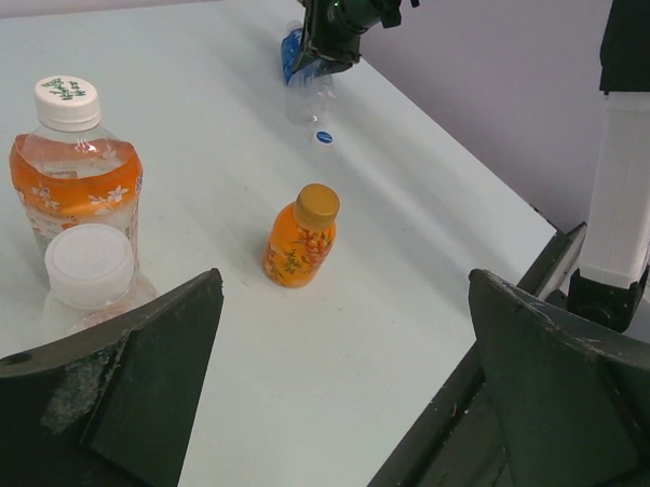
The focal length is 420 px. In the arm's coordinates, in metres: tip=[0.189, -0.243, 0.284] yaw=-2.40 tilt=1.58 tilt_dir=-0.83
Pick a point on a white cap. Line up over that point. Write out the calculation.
White cap: pixel (90, 259)
Spot straight below the gripper: (228, 454)
Gap right in the image ≈ -0.093 m
Gap up in the image ≈ 0.021 m
Image right, in the arm's axes = (cos(yaw), sin(yaw)) = (cos(-2.40), sin(-2.40)) = (-0.737, -0.675)
Image up, in the arm's axes = (-sin(yaw), cos(yaw)) = (0.675, -0.737)
Move = gap right × image right + gap up × image up = -0.093 × (-0.737, -0.675) + 0.021 × (0.675, -0.737) = (0.083, 0.047) m
Target = tip + move = (0.189, -0.243) + (0.083, 0.047) = (0.272, -0.196) m
Length of the move = √(0.083² + 0.047²) = 0.095 m
Lined up to begin with (within 0.02 m)? 0.095 ≥ 0.02, so no
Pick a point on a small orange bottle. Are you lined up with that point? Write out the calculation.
Small orange bottle: pixel (303, 233)
Spot straight below the gripper: (228, 454)
Gap right in the image ≈ 0.027 m
Gap up in the image ≈ 0.172 m
Image right, in the arm's axes = (cos(yaw), sin(yaw)) = (cos(-2.40), sin(-2.40)) = (-0.737, -0.675)
Image up, in the arm's axes = (-sin(yaw), cos(yaw)) = (0.675, -0.737)
Move = gap right × image right + gap up × image up = 0.027 × (-0.737, -0.675) + 0.172 × (0.675, -0.737) = (0.096, -0.145) m
Target = tip + move = (0.189, -0.243) + (0.096, -0.145) = (0.285, -0.388) m
Length of the move = √(0.096² + (-0.145)²) = 0.174 m
Lined up (within 0.02 m)? 0.174 ≥ 0.02, so no
